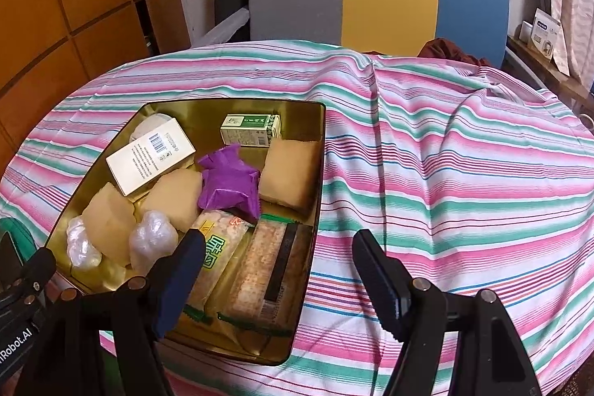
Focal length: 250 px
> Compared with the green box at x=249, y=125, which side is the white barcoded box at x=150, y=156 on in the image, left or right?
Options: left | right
left
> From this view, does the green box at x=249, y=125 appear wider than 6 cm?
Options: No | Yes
No
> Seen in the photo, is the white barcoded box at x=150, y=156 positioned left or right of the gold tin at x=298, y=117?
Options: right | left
left
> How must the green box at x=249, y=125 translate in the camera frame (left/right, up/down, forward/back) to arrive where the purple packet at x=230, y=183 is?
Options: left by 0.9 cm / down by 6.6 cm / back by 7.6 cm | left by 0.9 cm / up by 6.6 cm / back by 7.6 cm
left by 0.9 cm / down by 6.6 cm / back by 7.6 cm
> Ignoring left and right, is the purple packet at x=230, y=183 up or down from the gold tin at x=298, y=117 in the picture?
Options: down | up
down
